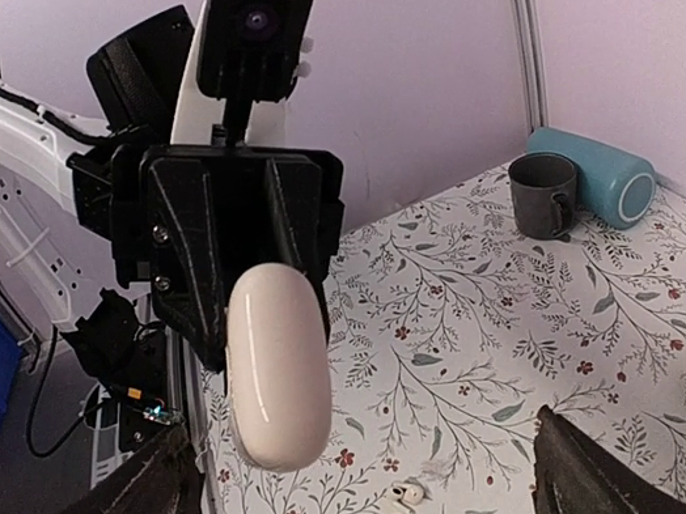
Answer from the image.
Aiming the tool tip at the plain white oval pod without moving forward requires 1.9 cm left and 2.0 cm up.
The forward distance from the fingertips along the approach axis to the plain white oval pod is 1.1 cm.
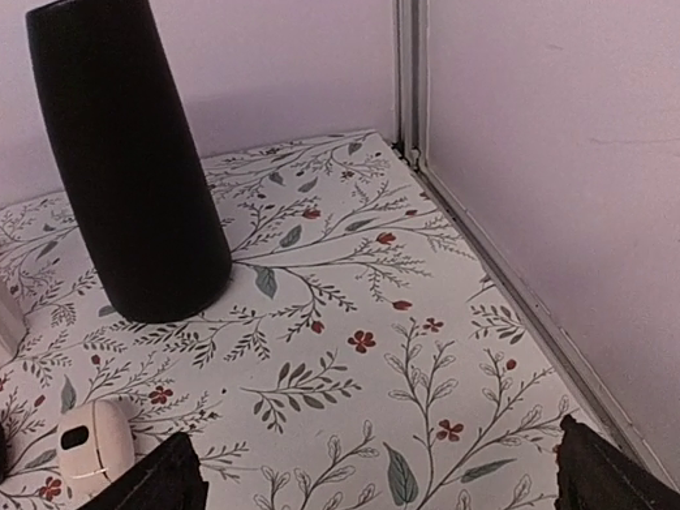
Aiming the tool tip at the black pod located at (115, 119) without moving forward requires 13.7 cm left and 5.4 cm up.
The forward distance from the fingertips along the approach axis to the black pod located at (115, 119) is 14.7 cm.
